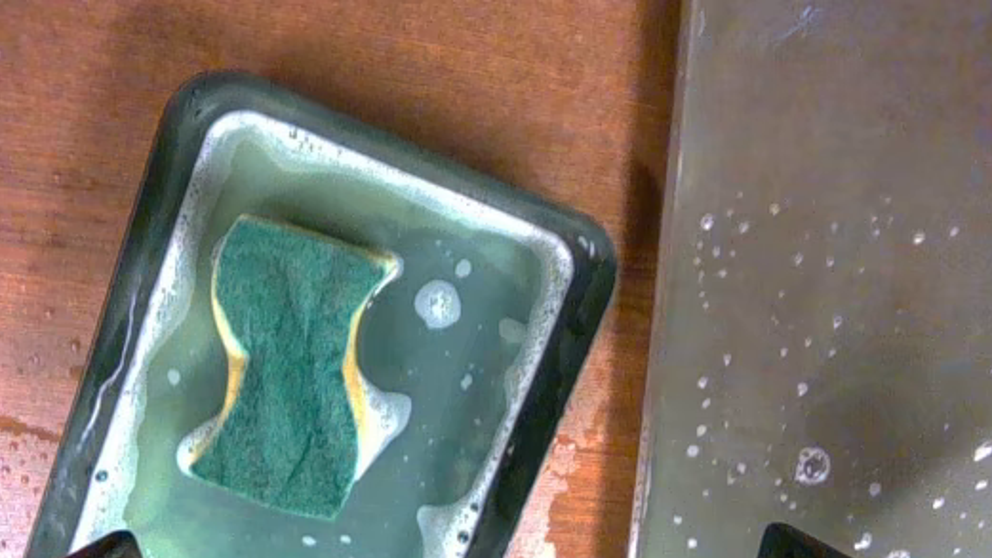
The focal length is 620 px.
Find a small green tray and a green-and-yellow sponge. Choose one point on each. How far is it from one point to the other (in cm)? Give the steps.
Small green tray: pixel (130, 381), depth ~ 26.8 cm
Green-and-yellow sponge: pixel (292, 362), depth ~ 25.3 cm
Difference across the image ~ 7.6 cm
Depth difference = 26.8 - 25.3 = 1.5 cm
Total distance = sqrt(difference across the image**2 + depth difference**2) = sqrt(7.6**2 + 1.5**2) = 7.7 cm
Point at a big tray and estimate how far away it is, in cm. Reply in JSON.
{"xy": [874, 286], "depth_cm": 32.6}
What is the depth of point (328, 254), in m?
0.250
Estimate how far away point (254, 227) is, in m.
0.242
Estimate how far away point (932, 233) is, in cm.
32.6
